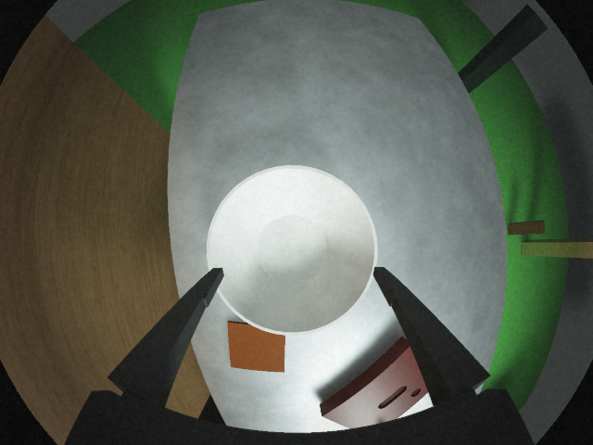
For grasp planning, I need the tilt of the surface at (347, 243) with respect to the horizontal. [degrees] 46
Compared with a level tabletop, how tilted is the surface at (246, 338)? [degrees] 0
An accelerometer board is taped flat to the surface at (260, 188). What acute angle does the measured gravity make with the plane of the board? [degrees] 43
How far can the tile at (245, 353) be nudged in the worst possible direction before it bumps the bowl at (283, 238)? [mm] 35
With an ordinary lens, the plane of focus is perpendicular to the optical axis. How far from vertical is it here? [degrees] 86
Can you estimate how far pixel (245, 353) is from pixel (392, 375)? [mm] 200
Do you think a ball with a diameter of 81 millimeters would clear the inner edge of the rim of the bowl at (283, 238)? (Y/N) Y
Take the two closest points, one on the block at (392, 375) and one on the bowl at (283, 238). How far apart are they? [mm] 117
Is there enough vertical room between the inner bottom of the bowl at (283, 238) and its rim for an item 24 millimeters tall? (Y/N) Y
